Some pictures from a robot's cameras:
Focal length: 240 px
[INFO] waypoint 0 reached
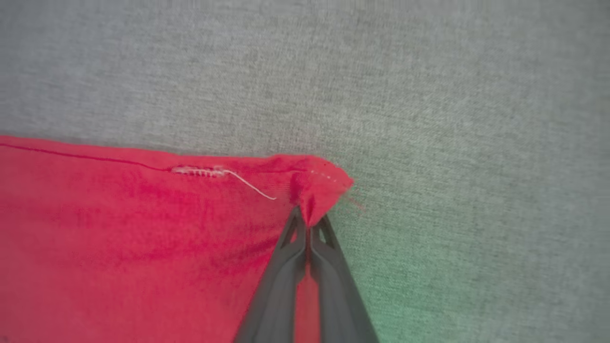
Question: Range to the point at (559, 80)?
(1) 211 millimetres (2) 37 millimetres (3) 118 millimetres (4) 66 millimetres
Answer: (3) 118 millimetres

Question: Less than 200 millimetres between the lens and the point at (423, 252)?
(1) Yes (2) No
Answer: (1) Yes

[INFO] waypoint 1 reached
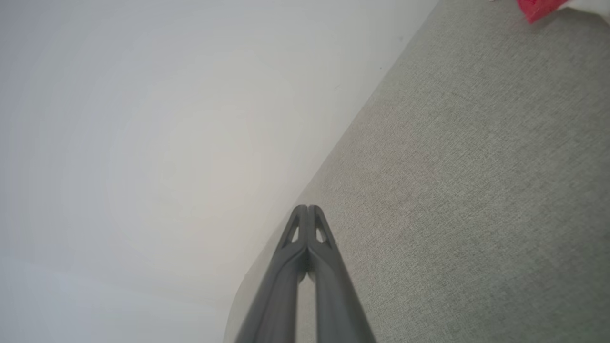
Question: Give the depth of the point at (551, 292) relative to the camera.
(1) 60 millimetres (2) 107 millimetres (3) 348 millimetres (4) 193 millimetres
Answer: (2) 107 millimetres

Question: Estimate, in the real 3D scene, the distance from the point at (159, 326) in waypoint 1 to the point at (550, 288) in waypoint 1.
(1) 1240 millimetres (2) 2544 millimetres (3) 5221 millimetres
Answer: (1) 1240 millimetres

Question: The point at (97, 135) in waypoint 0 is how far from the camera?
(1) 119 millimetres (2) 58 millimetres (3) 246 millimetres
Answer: (1) 119 millimetres

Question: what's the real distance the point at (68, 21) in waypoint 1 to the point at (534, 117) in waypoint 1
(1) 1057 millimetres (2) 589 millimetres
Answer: (2) 589 millimetres

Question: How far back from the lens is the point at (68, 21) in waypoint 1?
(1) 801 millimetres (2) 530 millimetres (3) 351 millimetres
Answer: (3) 351 millimetres

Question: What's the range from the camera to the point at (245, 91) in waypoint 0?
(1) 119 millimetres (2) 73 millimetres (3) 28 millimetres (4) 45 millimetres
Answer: (1) 119 millimetres

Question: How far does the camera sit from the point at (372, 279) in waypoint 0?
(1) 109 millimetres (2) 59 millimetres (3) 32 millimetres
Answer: (1) 109 millimetres

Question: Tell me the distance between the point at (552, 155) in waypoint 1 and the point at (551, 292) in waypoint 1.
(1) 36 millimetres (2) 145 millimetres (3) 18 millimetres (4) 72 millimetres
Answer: (4) 72 millimetres

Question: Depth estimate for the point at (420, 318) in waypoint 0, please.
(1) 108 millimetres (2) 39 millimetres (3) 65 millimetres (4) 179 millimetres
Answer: (1) 108 millimetres

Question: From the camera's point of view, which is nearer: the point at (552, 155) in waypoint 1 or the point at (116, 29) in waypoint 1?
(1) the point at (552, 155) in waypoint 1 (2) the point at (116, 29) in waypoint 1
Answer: (1) the point at (552, 155) in waypoint 1

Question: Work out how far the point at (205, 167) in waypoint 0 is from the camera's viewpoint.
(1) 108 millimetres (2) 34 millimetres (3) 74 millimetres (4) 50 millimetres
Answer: (1) 108 millimetres

